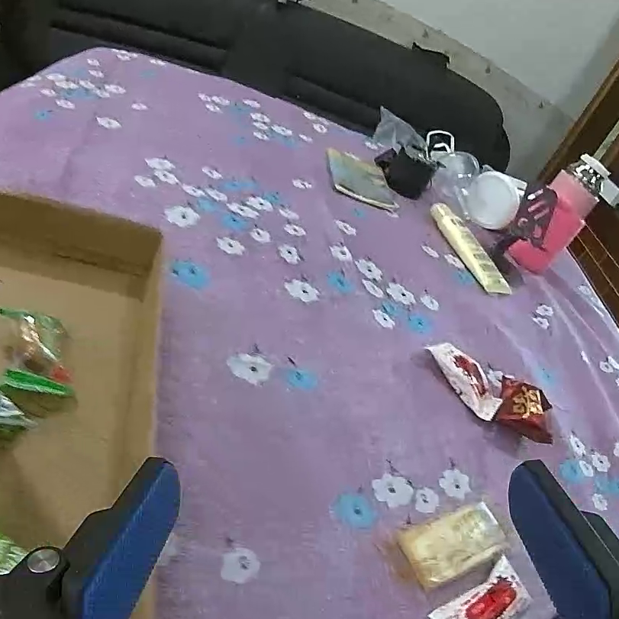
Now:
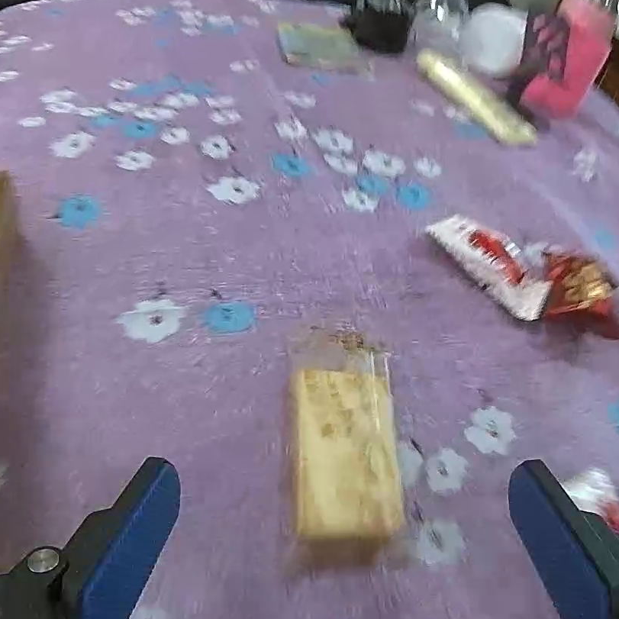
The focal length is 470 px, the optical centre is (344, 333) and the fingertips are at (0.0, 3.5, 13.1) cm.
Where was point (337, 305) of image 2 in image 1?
[368, 386]
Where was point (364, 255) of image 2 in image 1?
[385, 357]
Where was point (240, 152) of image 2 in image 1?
[306, 262]
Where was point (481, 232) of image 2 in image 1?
[462, 357]
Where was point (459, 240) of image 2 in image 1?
[448, 359]
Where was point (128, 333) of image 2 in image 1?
[234, 373]
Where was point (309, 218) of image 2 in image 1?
[351, 324]
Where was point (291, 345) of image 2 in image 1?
[340, 406]
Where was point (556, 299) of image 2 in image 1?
[506, 410]
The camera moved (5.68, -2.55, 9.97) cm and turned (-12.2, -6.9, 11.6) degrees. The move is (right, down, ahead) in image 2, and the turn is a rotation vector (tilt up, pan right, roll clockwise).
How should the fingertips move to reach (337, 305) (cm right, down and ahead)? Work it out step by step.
In image 1: (368, 386)
Lens distortion: small
With the camera's turn undone = (368, 386) rotated by (12.2, 6.9, -11.6) degrees = (425, 274)
Shift in x = 425 - 337 = 88 px
Pixels from centre = 425 - 344 = 81 px
Depth = (focal length · move right - pixels from centre · move ahead) / shift = (470 · 5.68 - 81 · 9.97) / 88 = (2669.6 - 807.57) / 88 = 1862.03 / 88 = 21.2 cm
Right of the camera = (x - centre x) · depth / focal length = (337 - 344) · 21.2 / 470 = -0.3 cm
Down from the camera = (y - centre y) · depth / focal length = (305 - 333) · 21.2 / 470 = -1.3 cm
Offset = (right, down, depth) - fingertips = (-0.3, -1.3, 21.2) - (0.0, 3.5, 13.1) = (-0.3, -4.8, 8.1) cm
Between the fingers? no
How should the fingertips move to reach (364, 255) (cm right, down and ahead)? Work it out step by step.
In image 1: (385, 357)
Lens distortion: small
With the camera's turn undone = (385, 357) rotated by (12.2, 6.9, -11.6) degrees = (438, 241)
Shift in x = 438 - 364 = 74 px
Pixels from centre = 438 - 344 = 94 px
Depth = (focal length · move right - pixels from centre · move ahead) / shift = (470 · 5.68 - 94 · 9.97) / 74 = (2669.6 - 937.18) / 74 = 1732.42 / 74 = 23.4 cm
Right of the camera = (x - centre x) · depth / focal length = (364 - 344) · 23.4 / 470 = 1.0 cm
Down from the camera = (y - centre y) · depth / focal length = (255 - 333) · 23.4 / 470 = -3.9 cm
Offset = (right, down, depth) - fingertips = (1.0, -3.9, 23.4) - (0.0, 3.5, 13.1) = (1.0, -7.4, 10.3) cm
Between the fingers? no
